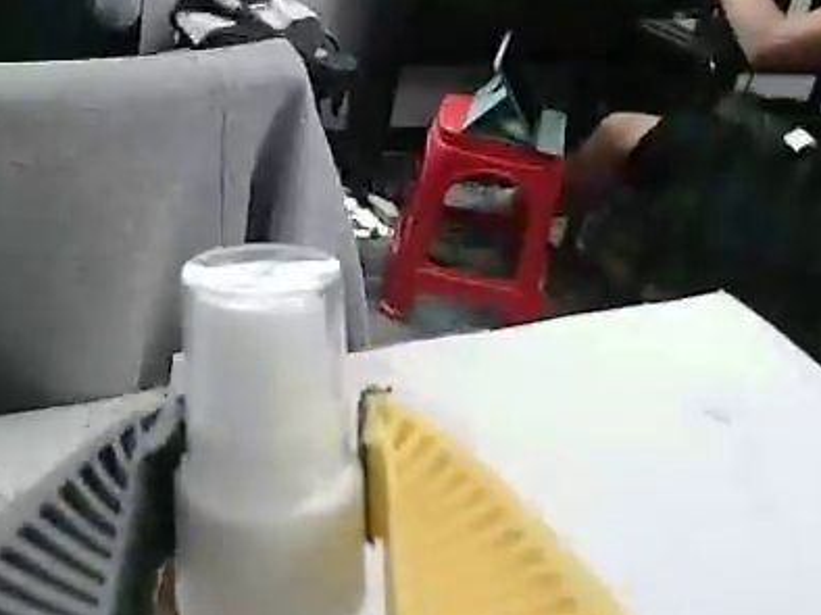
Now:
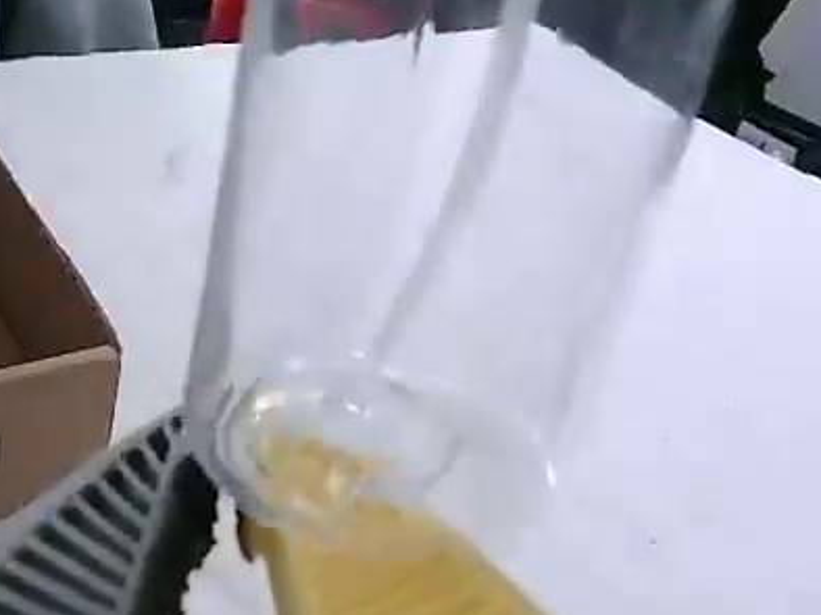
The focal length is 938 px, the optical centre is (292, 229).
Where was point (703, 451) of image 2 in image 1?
out of view
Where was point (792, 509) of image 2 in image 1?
out of view
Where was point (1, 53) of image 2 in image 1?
hidden
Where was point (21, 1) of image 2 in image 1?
hidden
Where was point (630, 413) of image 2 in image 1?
out of view
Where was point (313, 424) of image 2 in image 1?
out of view
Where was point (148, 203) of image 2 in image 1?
hidden
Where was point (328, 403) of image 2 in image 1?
out of view
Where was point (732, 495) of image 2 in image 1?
out of view
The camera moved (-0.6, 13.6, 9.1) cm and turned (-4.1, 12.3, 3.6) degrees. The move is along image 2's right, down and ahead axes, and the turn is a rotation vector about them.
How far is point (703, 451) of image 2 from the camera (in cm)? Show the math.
Same point in image 1: out of view, so can't triangulate
Depth by eye ≈ 35.1 cm
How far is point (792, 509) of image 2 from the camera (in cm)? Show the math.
Same point in image 1: out of view, so can't triangulate
Depth by eye ≈ 33.3 cm
